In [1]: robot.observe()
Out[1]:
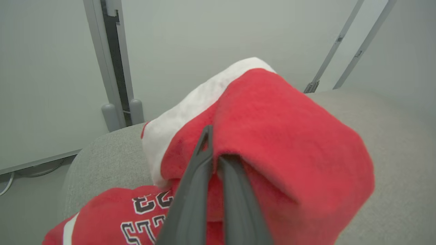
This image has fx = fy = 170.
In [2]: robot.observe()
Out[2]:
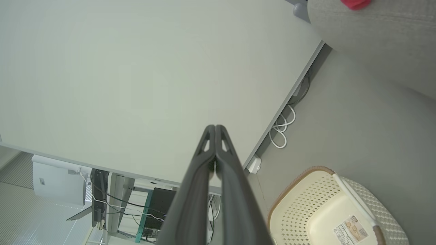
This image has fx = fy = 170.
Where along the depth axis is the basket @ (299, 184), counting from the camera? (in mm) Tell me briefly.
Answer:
The depth is 448 mm.
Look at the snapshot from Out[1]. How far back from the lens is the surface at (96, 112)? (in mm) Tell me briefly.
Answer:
I'd say 504 mm.
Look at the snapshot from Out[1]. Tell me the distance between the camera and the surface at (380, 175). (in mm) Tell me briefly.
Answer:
It's 284 mm away.
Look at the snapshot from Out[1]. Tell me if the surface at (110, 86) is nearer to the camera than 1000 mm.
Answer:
Yep.
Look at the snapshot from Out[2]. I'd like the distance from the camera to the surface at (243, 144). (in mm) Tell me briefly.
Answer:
It's roughly 829 mm from the lens.
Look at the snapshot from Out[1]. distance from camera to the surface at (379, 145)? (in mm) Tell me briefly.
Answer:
Approximately 359 mm.
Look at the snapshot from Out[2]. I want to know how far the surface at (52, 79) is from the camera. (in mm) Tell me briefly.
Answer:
It's 586 mm away.
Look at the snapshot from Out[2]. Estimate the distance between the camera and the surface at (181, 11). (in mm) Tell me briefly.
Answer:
524 mm.
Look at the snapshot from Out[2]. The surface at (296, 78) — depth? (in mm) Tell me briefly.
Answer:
The depth is 677 mm.
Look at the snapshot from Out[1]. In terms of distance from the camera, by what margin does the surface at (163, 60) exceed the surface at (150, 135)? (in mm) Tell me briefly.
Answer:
Approximately 386 mm.
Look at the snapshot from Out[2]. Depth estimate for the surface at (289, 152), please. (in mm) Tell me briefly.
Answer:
The surface at (289, 152) sits about 720 mm away.
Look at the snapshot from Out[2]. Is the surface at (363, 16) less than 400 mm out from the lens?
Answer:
Yep.
